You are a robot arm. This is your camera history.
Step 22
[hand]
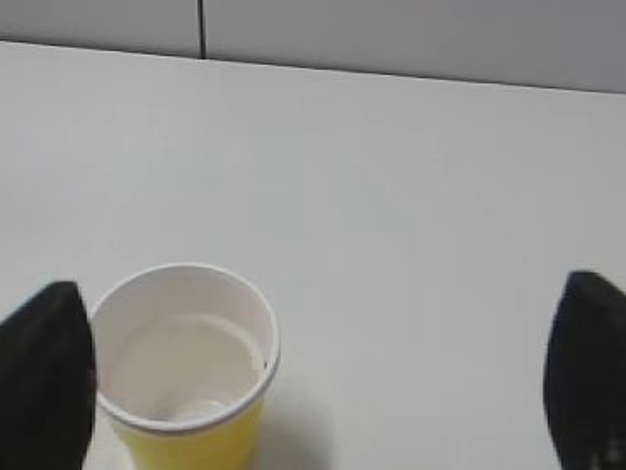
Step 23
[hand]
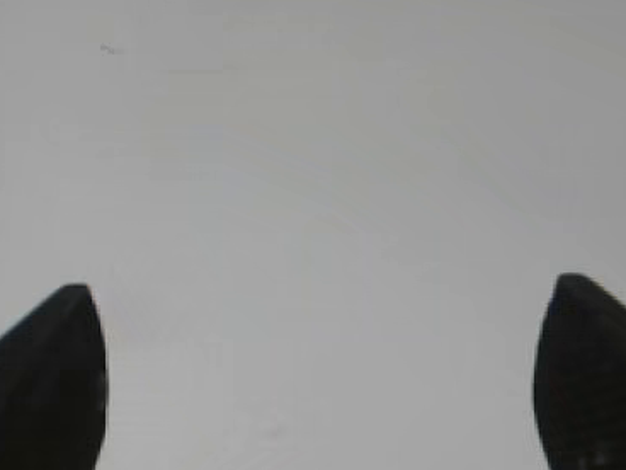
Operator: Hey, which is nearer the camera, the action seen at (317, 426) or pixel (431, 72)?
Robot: action seen at (317, 426)
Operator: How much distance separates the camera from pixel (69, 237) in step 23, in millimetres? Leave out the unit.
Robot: 368
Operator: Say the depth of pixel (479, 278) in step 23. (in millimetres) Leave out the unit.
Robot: 361
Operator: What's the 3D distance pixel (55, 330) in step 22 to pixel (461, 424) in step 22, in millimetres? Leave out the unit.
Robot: 292
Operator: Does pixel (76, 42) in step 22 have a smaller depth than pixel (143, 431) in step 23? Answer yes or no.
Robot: no
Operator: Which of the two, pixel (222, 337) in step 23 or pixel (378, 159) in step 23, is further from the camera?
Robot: pixel (378, 159) in step 23
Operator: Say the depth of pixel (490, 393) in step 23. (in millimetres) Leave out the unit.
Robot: 332
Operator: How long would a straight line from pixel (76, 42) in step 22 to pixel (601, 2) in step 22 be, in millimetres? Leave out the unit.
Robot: 340
